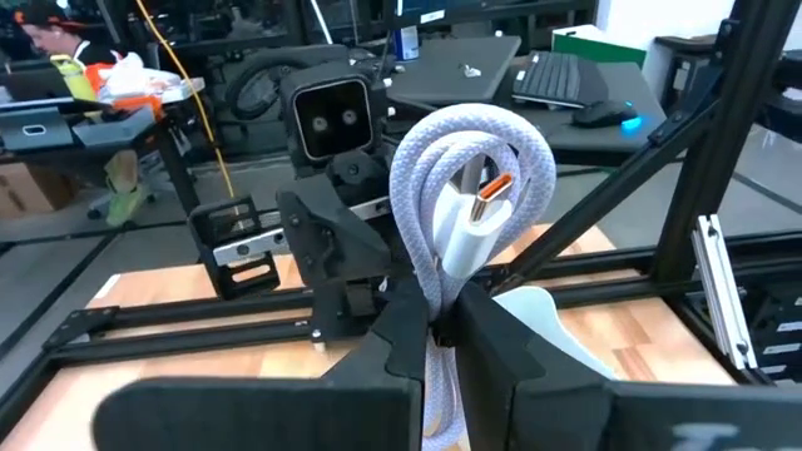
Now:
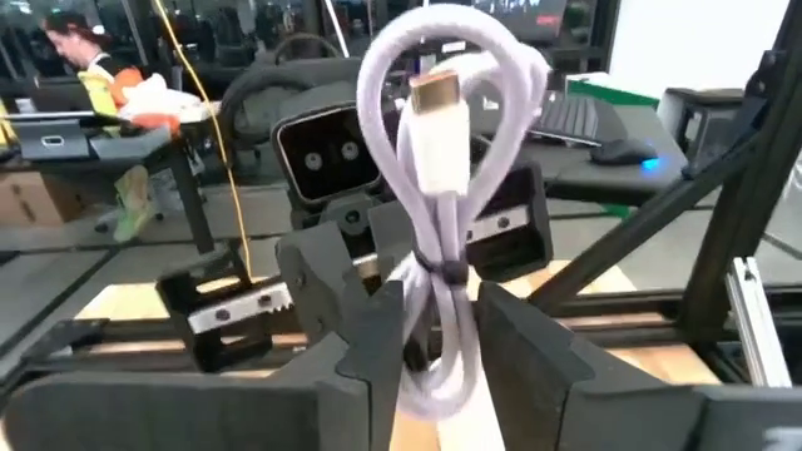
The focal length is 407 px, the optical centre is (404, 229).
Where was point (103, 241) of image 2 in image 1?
[97, 227]
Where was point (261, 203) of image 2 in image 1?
[251, 178]
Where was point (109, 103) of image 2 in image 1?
[87, 87]
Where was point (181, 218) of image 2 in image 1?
[172, 199]
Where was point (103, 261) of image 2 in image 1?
[100, 247]
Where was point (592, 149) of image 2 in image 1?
[574, 112]
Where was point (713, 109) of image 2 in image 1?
[702, 57]
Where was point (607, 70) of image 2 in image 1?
[594, 23]
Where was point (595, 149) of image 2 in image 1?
[577, 112]
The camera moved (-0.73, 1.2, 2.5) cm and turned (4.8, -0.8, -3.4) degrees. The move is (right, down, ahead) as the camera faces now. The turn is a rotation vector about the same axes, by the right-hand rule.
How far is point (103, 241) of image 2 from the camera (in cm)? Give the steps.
Same point in image 1: (97, 227)
Lens distortion: small
With the camera's turn undone = (97, 227) rotated by (-4.8, 0.8, 3.4) degrees = (105, 243)
Disparity in x = 105 − 103 = 2 px, too small to triangulate
Depth by eye ≈ 252.2 cm
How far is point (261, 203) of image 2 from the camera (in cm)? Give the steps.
Same point in image 1: (251, 178)
Lens distortion: small
With the camera's turn undone = (251, 178) rotated by (-4.8, 0.8, 3.4) degrees = (261, 204)
Disparity in y = 204 − 203 = 1 px, too small to triangulate
Depth by eye ≈ 280.4 cm
